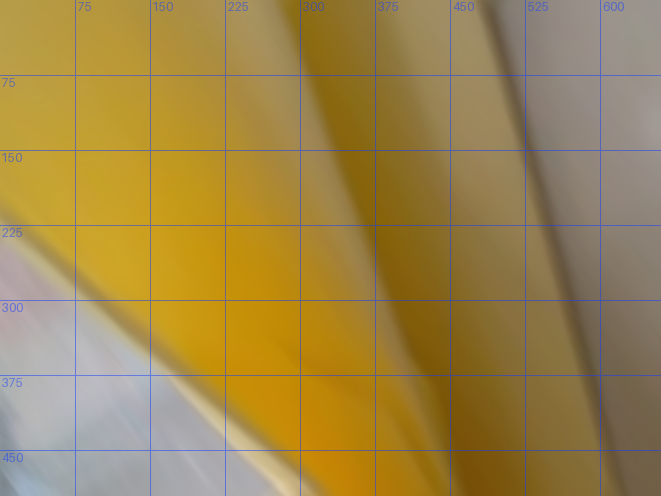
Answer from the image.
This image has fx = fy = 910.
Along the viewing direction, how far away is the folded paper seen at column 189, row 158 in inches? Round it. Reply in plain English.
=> Depth: 3 inches.
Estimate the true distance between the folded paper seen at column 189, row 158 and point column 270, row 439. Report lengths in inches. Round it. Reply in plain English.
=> Looks like 1 inch.
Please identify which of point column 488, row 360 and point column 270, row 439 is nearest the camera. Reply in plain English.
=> Point column 488, row 360, by the look of it.
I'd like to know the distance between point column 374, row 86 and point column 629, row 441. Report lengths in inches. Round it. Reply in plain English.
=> About 1 inch.
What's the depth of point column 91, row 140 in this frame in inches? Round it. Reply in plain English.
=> That's 4 inches.
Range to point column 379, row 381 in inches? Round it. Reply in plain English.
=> Somewhere near 3 inches.
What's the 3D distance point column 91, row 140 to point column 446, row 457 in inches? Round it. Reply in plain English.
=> About 2 inches, straight-line.
